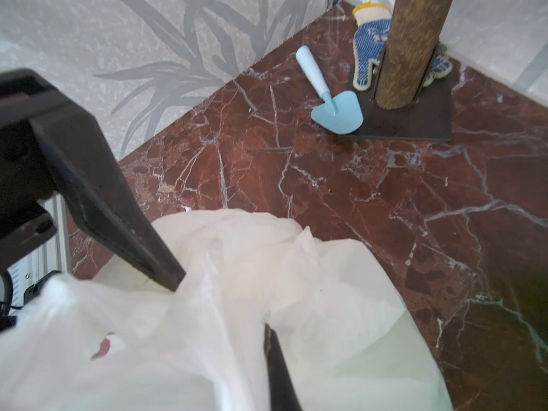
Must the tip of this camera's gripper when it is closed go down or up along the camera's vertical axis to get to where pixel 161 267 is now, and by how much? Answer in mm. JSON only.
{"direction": "up", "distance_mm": 27}

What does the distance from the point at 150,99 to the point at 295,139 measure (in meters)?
0.34

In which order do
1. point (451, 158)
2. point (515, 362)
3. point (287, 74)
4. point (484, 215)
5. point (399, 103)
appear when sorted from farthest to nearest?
point (287, 74), point (399, 103), point (451, 158), point (484, 215), point (515, 362)

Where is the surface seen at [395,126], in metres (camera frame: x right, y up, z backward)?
(0.177, 0.108, -0.352)

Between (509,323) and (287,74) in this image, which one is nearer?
(509,323)

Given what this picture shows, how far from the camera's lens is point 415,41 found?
27.2 cm

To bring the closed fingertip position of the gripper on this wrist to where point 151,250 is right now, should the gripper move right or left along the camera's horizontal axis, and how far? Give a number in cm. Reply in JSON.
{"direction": "left", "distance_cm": 4.5}

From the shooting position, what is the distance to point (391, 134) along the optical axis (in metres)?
0.35

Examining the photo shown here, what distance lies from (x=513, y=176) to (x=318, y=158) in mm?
232

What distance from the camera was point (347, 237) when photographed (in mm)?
309

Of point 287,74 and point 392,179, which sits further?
point 287,74

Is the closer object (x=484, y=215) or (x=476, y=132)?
(x=484, y=215)

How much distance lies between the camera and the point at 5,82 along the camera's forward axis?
8.4 cm

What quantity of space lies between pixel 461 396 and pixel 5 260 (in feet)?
1.18

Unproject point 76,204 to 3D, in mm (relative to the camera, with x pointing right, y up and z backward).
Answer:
(-91, 1, -101)

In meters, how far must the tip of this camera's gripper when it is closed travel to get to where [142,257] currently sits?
0.06

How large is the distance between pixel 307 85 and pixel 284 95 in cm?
4.5

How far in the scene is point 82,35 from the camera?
361 millimetres

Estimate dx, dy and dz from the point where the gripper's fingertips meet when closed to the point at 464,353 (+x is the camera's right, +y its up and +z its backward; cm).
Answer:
(19.6, -8.7, -14.9)

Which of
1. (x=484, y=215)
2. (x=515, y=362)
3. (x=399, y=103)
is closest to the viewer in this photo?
(x=515, y=362)

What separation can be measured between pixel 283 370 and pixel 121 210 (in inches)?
3.17

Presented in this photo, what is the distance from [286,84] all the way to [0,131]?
0.43m

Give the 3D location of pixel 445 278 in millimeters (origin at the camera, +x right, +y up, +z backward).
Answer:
(191, -76, -271)

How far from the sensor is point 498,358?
0.779 feet

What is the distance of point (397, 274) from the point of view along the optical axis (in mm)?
282

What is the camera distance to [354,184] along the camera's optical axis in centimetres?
33.5

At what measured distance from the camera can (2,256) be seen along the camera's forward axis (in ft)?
0.31
